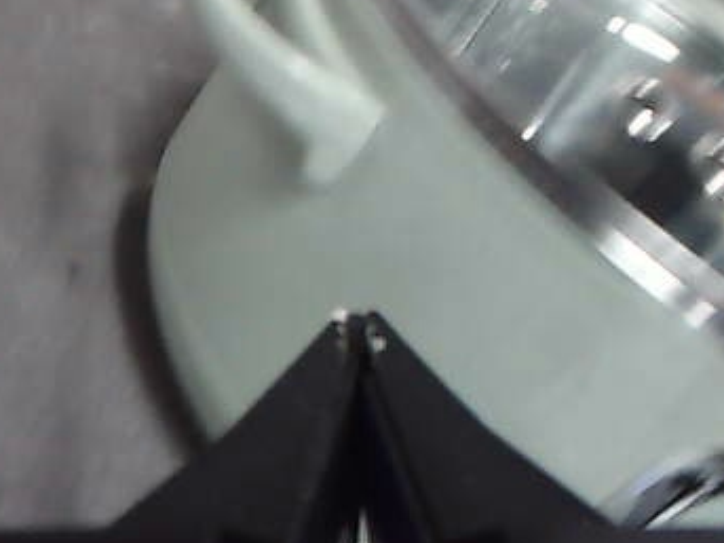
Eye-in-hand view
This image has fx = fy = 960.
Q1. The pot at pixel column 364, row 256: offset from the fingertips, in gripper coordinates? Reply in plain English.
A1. The TCP reaches the pot at pixel column 364, row 256 after a tool-frame translation of 0.002 metres to the right, 0.030 metres down and 0.087 metres forward.

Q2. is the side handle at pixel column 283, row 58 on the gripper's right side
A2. no

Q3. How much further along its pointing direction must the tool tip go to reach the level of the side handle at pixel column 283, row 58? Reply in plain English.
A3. Ignoring sideways offset, the side handle at pixel column 283, row 58 is ahead of the fingertips along the gripper's axis by 0.088 metres.

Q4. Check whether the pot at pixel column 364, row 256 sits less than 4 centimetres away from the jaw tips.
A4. no

